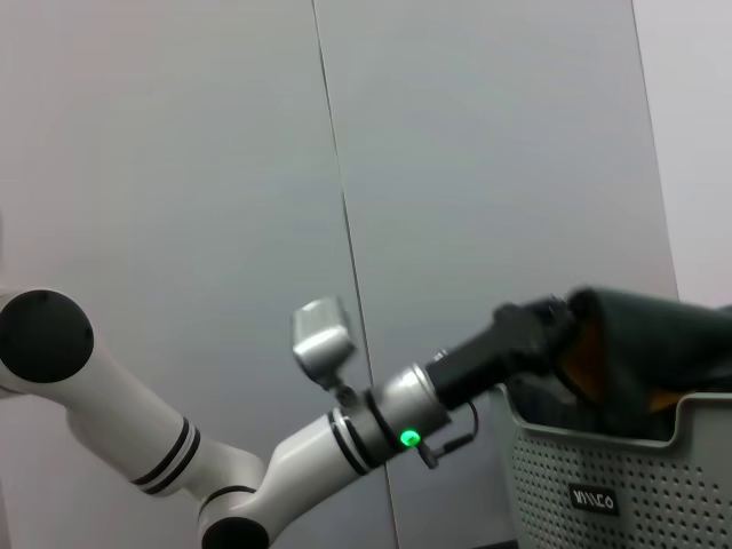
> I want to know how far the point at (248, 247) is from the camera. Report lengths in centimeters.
76 cm
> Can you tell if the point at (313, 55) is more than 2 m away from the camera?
No
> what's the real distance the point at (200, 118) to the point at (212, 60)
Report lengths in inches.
3 in
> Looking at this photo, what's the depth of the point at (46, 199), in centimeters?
73 cm
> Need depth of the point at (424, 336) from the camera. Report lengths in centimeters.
78 cm
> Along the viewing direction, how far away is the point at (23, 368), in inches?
17 in
